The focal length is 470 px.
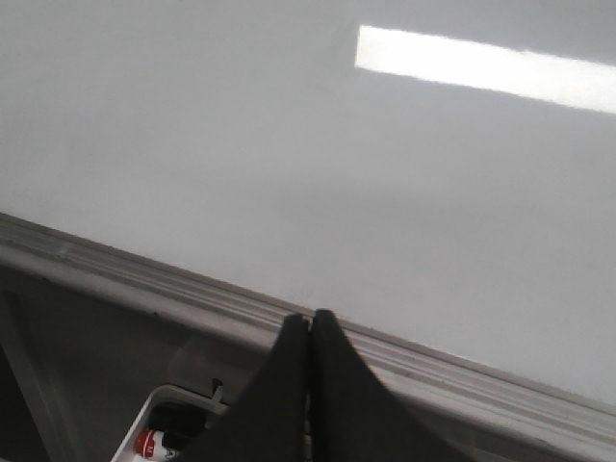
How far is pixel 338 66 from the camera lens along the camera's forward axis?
187mm

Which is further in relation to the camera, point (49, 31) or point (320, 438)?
point (49, 31)

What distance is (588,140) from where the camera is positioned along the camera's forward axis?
17.4 centimetres

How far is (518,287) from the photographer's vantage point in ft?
0.564

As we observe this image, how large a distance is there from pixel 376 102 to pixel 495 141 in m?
0.047

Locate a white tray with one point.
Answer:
(155, 423)

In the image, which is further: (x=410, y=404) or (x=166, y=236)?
(x=166, y=236)

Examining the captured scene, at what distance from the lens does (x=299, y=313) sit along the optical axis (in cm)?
17.9

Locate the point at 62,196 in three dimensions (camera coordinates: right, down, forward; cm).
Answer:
(-10.3, -1.0, 19.6)

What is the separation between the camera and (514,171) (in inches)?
6.93

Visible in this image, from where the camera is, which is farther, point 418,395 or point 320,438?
point 418,395

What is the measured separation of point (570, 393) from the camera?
165mm

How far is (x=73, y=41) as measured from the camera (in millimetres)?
202

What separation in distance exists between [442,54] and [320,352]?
13.7cm

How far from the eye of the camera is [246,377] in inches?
8.28

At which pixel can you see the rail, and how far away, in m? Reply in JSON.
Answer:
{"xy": [145, 279], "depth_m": 0.186}

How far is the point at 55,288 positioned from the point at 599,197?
212 mm

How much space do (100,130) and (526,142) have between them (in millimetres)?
169

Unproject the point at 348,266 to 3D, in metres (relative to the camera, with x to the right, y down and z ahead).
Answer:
(0.014, 0.017, 0.180)
